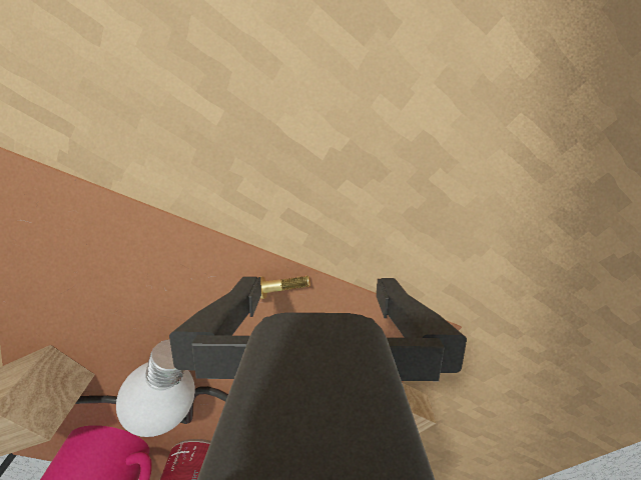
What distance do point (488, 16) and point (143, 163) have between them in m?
0.186

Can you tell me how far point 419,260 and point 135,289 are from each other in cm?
20.2

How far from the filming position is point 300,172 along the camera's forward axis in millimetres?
176

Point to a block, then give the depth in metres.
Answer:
(37, 397), 0.235 metres

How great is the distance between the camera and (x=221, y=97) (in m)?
0.155

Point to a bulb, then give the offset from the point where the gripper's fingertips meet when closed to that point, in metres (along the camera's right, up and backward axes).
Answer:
(155,395), offset (-0.117, -0.086, -0.052)

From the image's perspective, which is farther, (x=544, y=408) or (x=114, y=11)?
(x=544, y=408)

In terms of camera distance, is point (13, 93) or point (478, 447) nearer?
point (13, 93)

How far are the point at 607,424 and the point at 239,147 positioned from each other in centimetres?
44.8

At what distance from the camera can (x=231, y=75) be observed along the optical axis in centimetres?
14.9

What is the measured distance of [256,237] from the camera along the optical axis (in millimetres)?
200

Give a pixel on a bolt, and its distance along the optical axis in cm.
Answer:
(282, 284), 20.5 cm

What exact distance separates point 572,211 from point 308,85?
17.4 cm

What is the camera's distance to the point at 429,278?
0.217 metres

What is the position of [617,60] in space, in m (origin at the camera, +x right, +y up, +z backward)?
(0.140, 0.085, -0.145)

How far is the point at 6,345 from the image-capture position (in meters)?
0.257

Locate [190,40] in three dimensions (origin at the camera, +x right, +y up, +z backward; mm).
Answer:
(-60, 92, -142)

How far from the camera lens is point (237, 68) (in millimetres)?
148

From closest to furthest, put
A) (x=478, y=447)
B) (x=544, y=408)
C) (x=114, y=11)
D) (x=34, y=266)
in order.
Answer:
(x=114, y=11) < (x=34, y=266) < (x=544, y=408) < (x=478, y=447)

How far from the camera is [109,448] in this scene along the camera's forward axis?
314 mm
